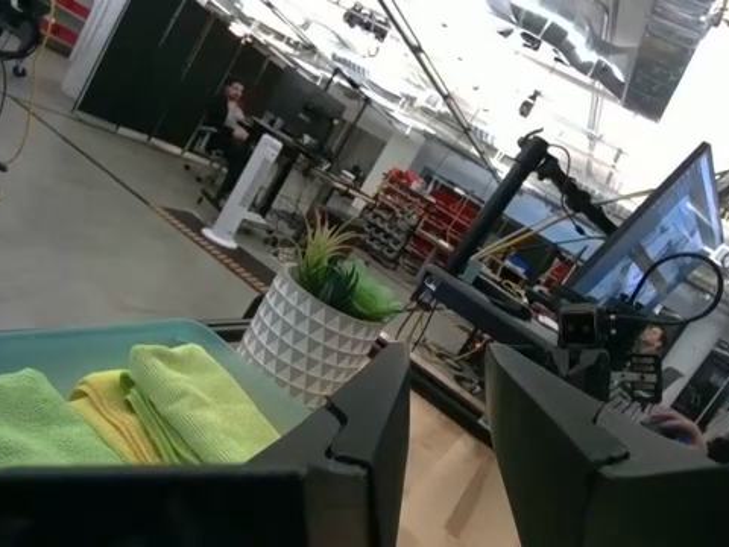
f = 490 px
Operator: For my depth test, please say which of the spot at pixel (236,201) and the spot at pixel (473,193) is the farther object.
A. the spot at pixel (473,193) B. the spot at pixel (236,201)
Robot: A
Operator: Which is closer to the camera if you compare the spot at pixel (652,102) and the spot at pixel (631,169)?
A. the spot at pixel (652,102) B. the spot at pixel (631,169)
Robot: A
Operator: What distance separates the spot at pixel (236,201) from the spot at pixel (473,193)?
A. 1.8 metres B. 3.9 metres
Robot: A
Operator: How far away does the spot at pixel (158,70) sit from the point where this was shot?
A. 8.5 metres B. 4.0 metres
Robot: B
Operator: Give the depth of the spot at pixel (123,221) relative to the camera.
A. 5.0 metres B. 2.9 metres
Robot: B
Operator: Tell me how far into the scene the spot at pixel (64,304) sits, measured from the camera.
A. 0.5 metres B. 3.8 metres C. 1.0 metres D. 2.0 metres
Robot: D
Operator: Next, the distance between the spot at pixel (652,102) and the spot at pixel (64,304).
A. 11.2 metres B. 5.9 metres C. 3.1 metres
Robot: C
